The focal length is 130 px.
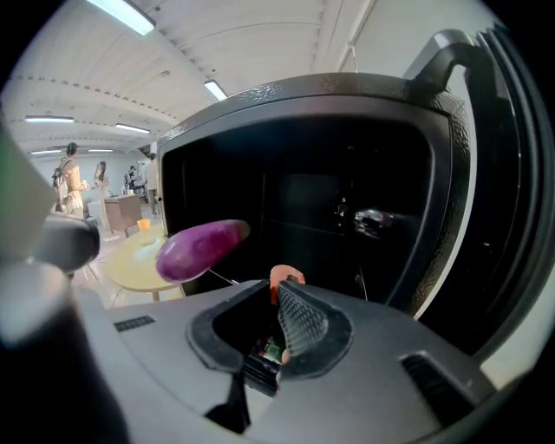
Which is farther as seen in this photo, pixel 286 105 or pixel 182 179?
pixel 182 179

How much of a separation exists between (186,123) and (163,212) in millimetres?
162

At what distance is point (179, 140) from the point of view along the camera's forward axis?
0.14 m

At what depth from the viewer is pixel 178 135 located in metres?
0.14

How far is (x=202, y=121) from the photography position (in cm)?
11.8

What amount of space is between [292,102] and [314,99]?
1.6 cm

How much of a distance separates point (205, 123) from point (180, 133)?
0.06 metres

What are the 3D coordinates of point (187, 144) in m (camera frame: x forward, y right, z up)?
(0.141, -0.117, 0.096)

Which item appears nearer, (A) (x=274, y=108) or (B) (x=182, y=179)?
(A) (x=274, y=108)

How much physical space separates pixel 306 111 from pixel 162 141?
237 mm

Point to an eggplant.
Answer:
(200, 249)

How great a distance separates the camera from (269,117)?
0.296 ft

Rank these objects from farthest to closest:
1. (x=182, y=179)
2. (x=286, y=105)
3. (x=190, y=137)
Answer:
(x=182, y=179), (x=190, y=137), (x=286, y=105)

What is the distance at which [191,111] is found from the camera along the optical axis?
2.56 metres

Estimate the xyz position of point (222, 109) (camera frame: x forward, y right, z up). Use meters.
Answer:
(0.103, -0.053, 0.107)

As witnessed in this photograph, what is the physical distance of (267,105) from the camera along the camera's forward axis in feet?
0.28

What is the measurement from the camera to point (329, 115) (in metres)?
0.07

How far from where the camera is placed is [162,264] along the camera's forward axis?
3.87 inches
